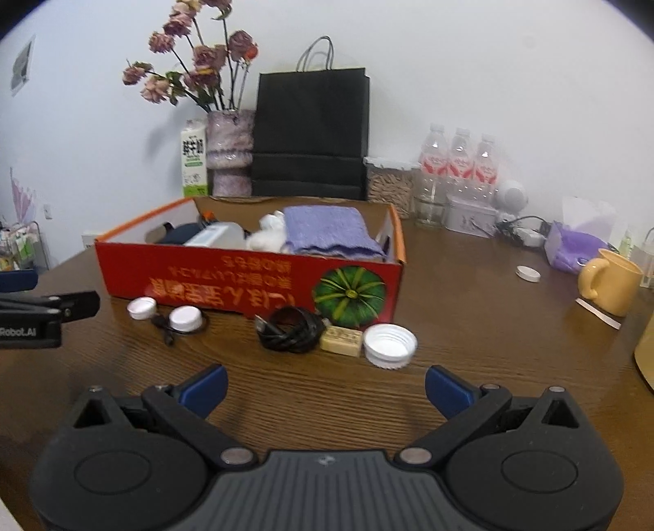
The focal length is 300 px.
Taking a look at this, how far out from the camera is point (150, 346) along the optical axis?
0.771 ft

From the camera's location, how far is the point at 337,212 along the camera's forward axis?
38.2 centimetres

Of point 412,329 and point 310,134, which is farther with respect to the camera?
point 310,134

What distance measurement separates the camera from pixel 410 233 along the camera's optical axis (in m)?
0.550

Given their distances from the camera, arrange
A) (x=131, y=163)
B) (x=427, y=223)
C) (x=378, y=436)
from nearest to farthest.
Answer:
(x=378, y=436)
(x=427, y=223)
(x=131, y=163)

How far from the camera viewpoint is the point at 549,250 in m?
0.487

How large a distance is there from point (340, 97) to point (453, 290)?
0.465m

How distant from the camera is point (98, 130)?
31.54 inches

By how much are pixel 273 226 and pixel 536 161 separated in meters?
0.669

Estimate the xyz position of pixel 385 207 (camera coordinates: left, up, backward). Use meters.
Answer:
(-0.084, 0.129, -0.428)

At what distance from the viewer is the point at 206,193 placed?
0.737 meters

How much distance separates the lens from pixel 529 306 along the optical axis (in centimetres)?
32.6

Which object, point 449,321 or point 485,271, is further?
point 485,271

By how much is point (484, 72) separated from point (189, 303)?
778mm

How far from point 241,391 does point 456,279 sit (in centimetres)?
30.6

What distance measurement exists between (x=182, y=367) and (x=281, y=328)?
0.090 meters

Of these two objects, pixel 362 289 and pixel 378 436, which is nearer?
pixel 378 436

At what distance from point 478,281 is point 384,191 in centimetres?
32.4

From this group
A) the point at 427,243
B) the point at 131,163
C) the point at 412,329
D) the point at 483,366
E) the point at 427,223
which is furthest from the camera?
the point at 131,163

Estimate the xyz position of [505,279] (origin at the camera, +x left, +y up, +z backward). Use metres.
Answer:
(-0.260, 0.023, -0.391)

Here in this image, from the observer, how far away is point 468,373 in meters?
0.226

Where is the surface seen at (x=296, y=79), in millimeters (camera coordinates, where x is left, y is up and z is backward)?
(69, 473, -544)

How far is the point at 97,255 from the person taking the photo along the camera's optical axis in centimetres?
27.2
